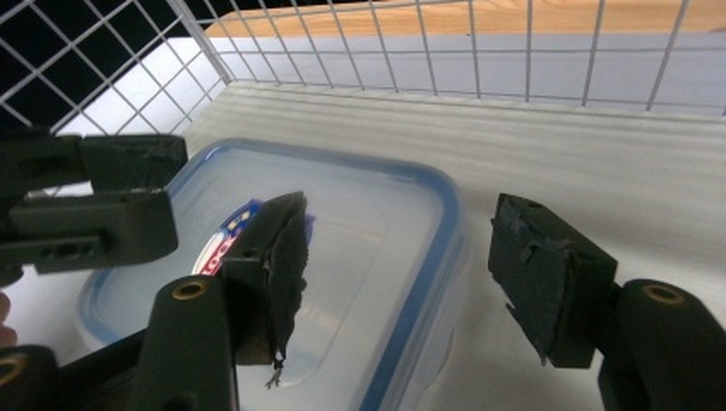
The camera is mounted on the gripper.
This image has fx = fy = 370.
Q1. camera to pixel 240,60 distance pls
No need to be exact.
A1. 329 mm

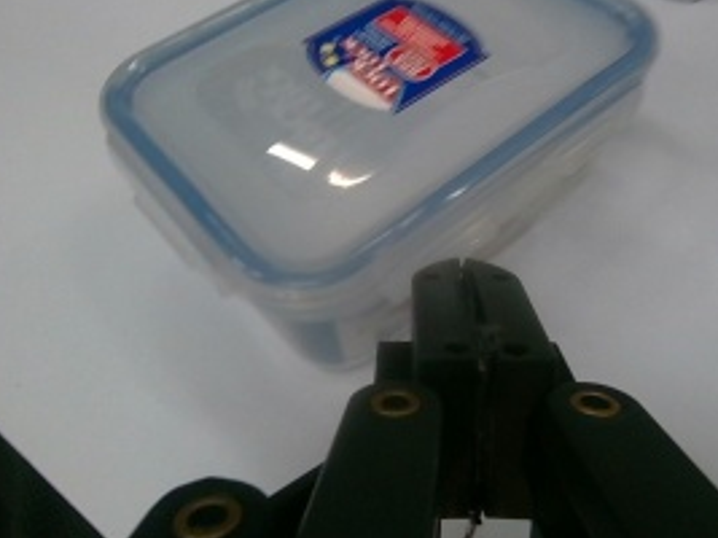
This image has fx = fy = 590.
Q2. camera to pixel 700,135 distance pls
No need to be exact.
A2. 191 mm

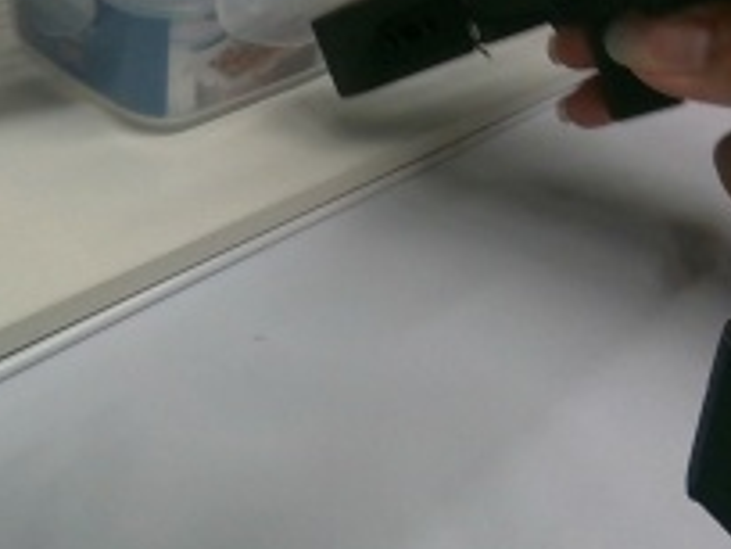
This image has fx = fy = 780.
Q3. camera to pixel 363,482 distance pls
No need to be exact.
A3. 169 mm

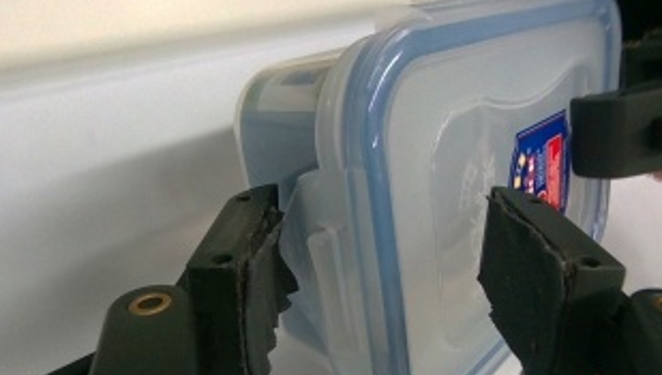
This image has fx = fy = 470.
Q4. camera to pixel 457,193 distance pls
No need to be exact.
A4. 114 mm

